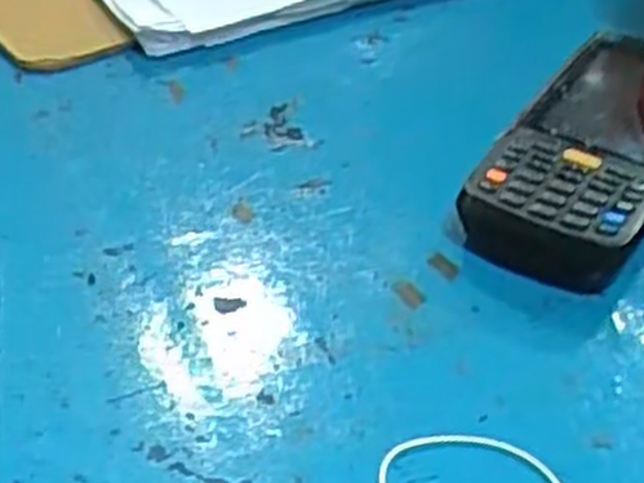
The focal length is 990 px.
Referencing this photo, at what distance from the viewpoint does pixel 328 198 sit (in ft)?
1.354

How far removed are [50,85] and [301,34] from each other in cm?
13.3

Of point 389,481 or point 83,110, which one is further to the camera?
point 83,110

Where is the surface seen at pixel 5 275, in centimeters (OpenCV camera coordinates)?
(-11.8, 1.3, 36.7)

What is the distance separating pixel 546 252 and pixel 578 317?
2.7 centimetres

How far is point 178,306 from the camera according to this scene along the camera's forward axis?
1.161ft

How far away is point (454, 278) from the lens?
0.375 metres

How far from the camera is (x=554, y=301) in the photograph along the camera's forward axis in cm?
36.5

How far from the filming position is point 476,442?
1.022ft

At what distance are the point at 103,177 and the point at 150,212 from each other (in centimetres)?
3.5

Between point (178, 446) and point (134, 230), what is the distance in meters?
0.109

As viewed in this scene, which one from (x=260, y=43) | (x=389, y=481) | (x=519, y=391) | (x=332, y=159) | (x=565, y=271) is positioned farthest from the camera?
(x=260, y=43)

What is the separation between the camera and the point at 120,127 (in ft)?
1.475

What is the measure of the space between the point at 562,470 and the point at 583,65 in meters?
0.211

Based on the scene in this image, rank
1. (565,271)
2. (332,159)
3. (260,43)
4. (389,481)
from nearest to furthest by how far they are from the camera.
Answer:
(389,481) < (565,271) < (332,159) < (260,43)

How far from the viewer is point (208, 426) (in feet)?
1.030

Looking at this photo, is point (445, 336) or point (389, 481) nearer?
point (389, 481)

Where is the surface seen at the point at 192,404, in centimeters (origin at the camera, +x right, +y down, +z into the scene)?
(-4.2, 5.3, 32.0)

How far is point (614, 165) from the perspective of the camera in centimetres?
38.7

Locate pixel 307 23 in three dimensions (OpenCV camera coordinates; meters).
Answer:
(-0.008, -0.113, 0.525)

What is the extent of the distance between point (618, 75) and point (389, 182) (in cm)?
11.5

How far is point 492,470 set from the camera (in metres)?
0.302

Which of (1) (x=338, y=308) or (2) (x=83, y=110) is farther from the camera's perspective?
(2) (x=83, y=110)
